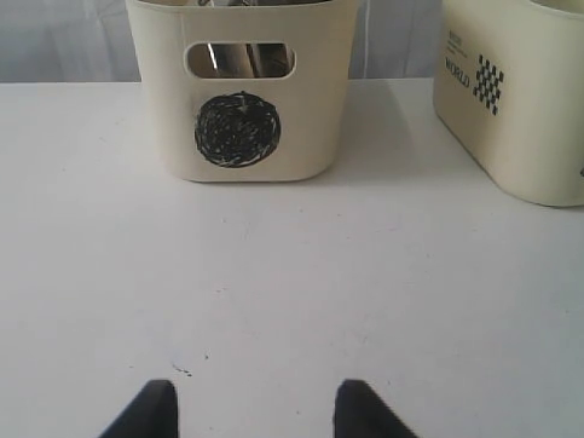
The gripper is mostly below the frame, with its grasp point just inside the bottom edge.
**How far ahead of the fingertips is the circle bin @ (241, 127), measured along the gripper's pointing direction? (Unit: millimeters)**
About 365 mm

